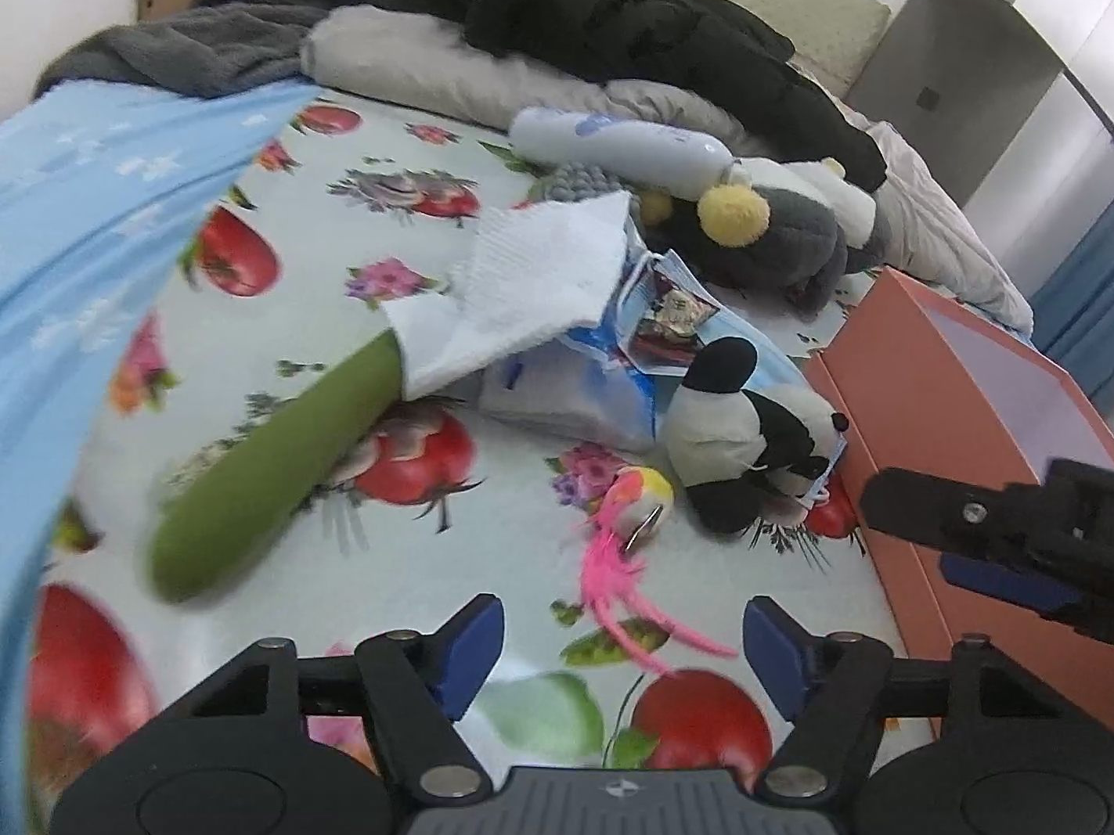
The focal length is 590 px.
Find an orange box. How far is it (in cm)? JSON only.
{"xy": [963, 417], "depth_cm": 29.8}
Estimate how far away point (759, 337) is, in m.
0.393
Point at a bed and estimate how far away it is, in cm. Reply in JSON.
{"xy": [329, 175], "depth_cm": 37.8}
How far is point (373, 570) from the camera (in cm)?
22.2
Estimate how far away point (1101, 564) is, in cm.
9.2
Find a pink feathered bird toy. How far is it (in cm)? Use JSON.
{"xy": [639, 527], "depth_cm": 27.8}
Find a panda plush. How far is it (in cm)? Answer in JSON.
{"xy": [744, 433], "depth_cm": 30.0}
